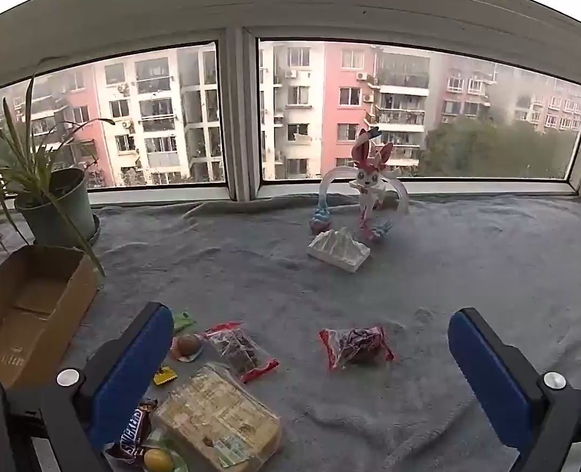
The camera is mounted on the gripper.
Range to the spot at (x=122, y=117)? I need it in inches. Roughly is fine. Roughly 22 inches.
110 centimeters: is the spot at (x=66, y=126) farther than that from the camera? No.
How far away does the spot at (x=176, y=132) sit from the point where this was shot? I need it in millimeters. Roughly 591 millimeters.
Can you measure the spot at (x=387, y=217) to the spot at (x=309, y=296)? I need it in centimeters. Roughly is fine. Roughly 24 centimeters.
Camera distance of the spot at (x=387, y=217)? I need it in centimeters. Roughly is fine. Roughly 60 centimeters.
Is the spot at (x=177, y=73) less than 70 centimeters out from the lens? Yes.
